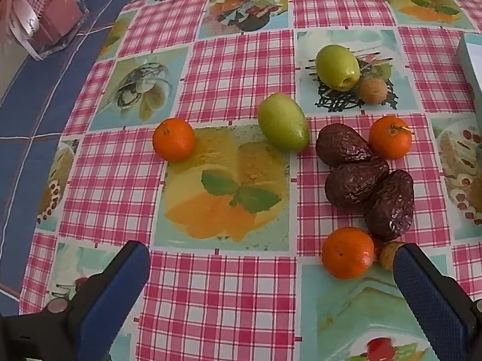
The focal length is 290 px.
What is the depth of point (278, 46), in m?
0.312
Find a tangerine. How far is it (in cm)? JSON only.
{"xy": [347, 255], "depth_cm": 17.7}
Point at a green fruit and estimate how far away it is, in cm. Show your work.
Pixel: (281, 117)
Edge pixels: (270, 95), (295, 151)
Apparent size = sqrt((295 - 270)**2 + (151 - 95)**2) = 61 px
Real size ~ 4.9 cm
Distance from the camera = focal length * real size / apparent size = 290 * 4.9 / 61 = 23.3 cm
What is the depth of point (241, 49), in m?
0.321
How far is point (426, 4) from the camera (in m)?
0.319
